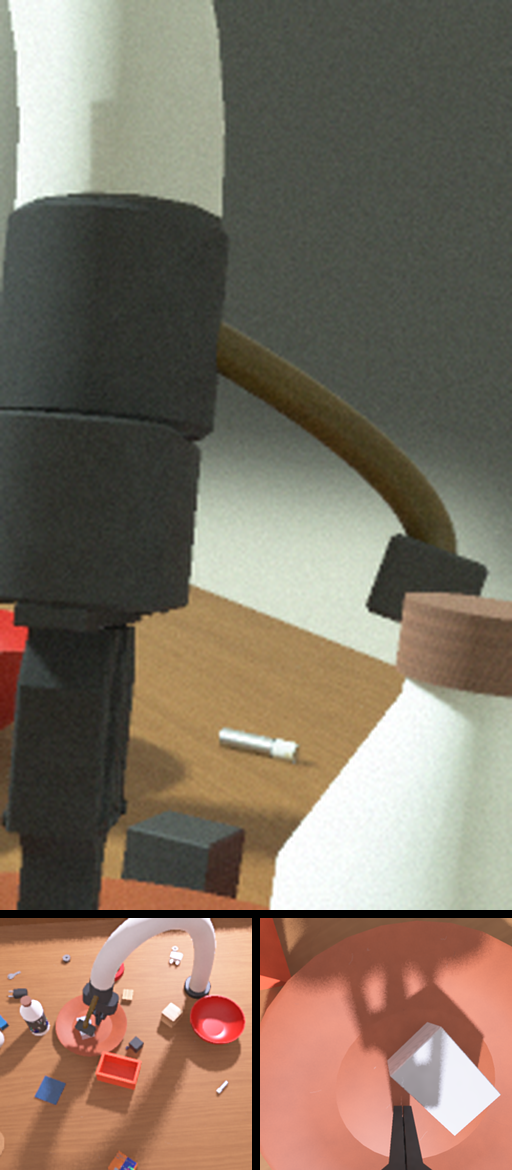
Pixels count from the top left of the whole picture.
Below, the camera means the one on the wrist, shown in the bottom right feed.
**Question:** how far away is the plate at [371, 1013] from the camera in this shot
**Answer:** 0.123 m

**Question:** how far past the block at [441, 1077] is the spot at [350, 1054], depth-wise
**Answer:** 0.026 m

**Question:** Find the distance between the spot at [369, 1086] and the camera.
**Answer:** 0.137 m

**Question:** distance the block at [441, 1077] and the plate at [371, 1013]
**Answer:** 0.064 m

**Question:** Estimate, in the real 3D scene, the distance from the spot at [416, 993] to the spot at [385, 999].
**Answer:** 0.022 m

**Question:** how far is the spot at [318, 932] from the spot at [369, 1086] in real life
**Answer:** 0.111 m

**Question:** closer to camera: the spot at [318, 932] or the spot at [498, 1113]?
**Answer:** the spot at [318, 932]

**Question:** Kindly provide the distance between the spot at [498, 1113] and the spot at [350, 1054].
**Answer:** 0.135 m

